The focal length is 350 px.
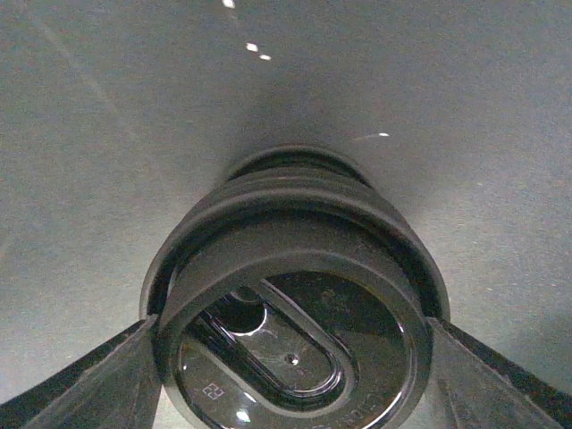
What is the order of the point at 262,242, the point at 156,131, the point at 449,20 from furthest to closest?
1. the point at 156,131
2. the point at 449,20
3. the point at 262,242

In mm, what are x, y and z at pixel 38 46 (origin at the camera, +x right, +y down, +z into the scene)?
(-110, -77, 156)

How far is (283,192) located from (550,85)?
0.130m

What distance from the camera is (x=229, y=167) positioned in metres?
0.160

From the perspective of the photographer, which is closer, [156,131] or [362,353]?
[362,353]

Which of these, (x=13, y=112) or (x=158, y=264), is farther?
(x=13, y=112)

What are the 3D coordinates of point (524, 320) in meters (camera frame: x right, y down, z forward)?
(0.113, 0.049, 0.162)

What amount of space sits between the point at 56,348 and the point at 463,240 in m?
0.218

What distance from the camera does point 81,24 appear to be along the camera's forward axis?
15.2 cm

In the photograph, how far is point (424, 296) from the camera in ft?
0.323

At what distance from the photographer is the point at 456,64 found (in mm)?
142

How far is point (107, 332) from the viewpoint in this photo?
7.28 inches

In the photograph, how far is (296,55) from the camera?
0.147 meters

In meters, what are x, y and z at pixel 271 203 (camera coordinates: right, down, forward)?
(-0.003, -0.003, 0.087)

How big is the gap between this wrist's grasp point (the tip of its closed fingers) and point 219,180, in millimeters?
88

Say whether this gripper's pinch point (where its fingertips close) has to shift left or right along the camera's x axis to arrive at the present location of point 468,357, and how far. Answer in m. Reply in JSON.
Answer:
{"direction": "right", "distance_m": 0.036}

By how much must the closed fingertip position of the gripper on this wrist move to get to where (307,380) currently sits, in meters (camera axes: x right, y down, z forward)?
(0.004, 0.012, 0.001)

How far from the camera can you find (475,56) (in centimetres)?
14.0

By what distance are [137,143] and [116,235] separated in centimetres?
4.7

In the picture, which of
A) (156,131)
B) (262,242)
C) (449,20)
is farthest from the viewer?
(156,131)

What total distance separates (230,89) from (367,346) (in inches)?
4.62

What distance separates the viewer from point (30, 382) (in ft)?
0.647

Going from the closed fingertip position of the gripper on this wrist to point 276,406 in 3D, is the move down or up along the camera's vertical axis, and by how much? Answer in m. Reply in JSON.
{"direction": "down", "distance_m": 0.019}

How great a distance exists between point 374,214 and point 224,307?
44 mm

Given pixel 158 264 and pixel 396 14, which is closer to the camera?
pixel 158 264

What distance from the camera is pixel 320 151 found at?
154mm

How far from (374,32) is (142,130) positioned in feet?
0.360
